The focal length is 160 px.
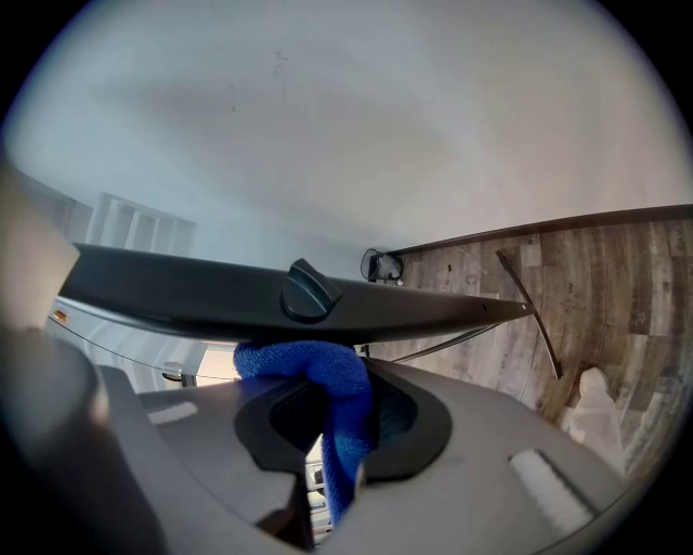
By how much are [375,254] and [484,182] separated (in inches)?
39.25

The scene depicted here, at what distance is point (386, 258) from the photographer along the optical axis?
50.04 inches

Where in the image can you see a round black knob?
[310,289]

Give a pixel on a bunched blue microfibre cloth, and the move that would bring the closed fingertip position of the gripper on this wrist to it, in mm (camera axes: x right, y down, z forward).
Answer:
(314, 375), offset (-10, -2, -28)

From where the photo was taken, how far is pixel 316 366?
7.9 centimetres

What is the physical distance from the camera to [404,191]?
481mm

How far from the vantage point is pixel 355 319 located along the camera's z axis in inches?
3.78

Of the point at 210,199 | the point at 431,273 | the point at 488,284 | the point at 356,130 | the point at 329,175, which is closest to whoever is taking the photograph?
the point at 356,130

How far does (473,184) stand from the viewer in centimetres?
37.2

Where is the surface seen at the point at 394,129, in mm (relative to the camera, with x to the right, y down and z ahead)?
(100, -309, 263)

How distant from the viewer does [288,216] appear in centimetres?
77.4

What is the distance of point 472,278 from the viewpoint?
2.559ft

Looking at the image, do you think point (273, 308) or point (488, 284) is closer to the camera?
point (273, 308)

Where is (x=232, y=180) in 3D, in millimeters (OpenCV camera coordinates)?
(-407, -352, 466)

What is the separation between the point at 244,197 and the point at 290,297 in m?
0.735

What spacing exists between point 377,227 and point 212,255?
1.188m

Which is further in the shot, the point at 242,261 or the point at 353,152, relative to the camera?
the point at 242,261

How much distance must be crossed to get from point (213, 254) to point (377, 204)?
1.201 m

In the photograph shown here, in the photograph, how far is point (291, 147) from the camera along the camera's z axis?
13.28 inches
